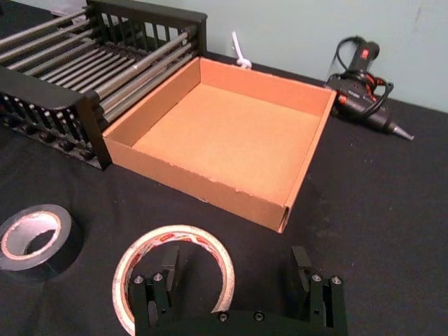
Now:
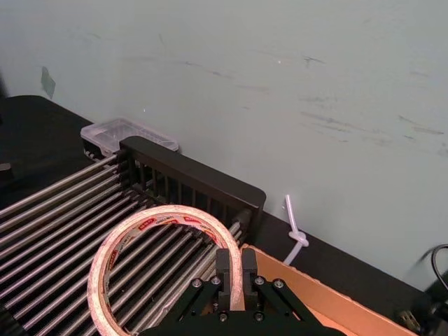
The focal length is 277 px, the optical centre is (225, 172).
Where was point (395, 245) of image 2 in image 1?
[314, 50]
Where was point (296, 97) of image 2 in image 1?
out of view
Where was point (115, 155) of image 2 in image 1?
[84, 10]
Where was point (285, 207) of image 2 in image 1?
[234, 46]
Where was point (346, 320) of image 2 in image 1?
[273, 95]
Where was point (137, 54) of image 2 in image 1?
out of view
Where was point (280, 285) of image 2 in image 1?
on the gripper
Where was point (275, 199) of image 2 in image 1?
[225, 39]
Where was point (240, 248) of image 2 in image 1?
[193, 60]
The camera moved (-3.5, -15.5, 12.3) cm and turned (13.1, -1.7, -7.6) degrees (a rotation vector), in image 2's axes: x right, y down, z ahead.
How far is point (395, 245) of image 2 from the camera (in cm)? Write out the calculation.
Match in image 1: (314, 50)
Lens distortion: small
With the camera's turn undone = (314, 50) rotated by (-13.1, 1.7, 7.6) degrees = (328, 131)
Shift in y = 131 - 245 = -114 px
Pixels from centre = 131 - 172 = -41 px
Depth = (focal length · move down - pixels from centre · move ahead) / shift = (277 · (-15.5) - (-41) · 12.3) / (-114) = (-4293.5 - (-504.3)) / (-114) = -3789.2 / (-114) = 33.2 cm
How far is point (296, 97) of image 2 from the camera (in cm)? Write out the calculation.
Match in image 1: out of view, so can't triangulate
Depth ≈ 32.0 cm
